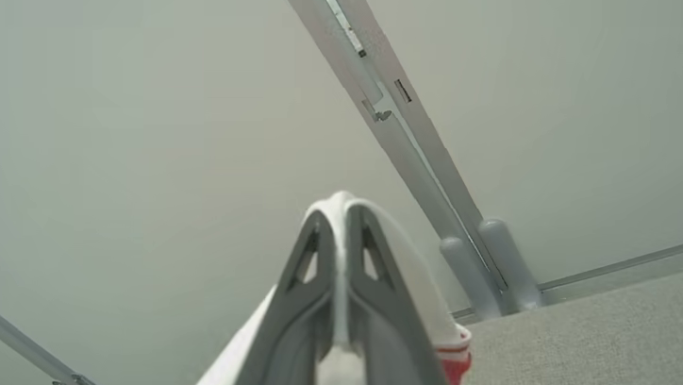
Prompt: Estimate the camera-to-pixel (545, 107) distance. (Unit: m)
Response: about 0.60 meters

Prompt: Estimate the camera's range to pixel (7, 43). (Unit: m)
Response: about 0.63 meters

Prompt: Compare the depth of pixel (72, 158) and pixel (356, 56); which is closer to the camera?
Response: pixel (356, 56)

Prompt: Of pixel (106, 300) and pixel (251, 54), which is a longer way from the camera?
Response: pixel (106, 300)

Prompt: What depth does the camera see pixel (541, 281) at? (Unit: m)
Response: about 0.77 meters

